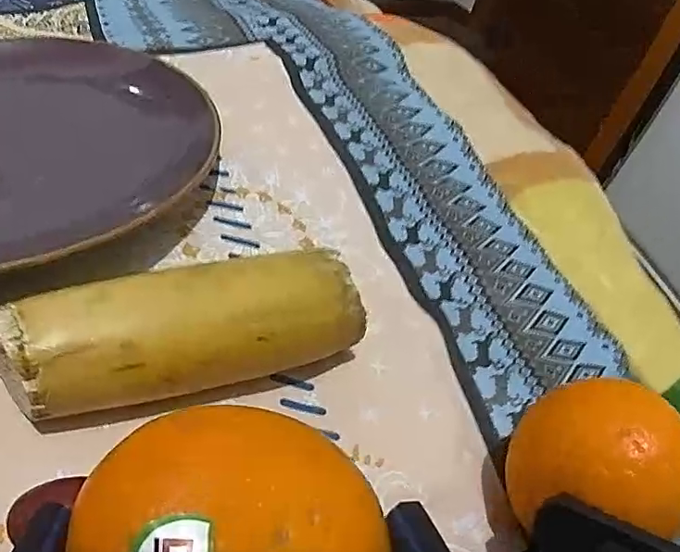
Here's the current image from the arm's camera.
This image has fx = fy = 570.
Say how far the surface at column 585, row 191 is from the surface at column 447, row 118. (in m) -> 0.102
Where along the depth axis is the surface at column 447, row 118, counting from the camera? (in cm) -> 31.8
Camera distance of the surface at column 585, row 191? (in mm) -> 339
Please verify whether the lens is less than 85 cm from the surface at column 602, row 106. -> Nope.
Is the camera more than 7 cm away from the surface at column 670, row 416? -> Yep.
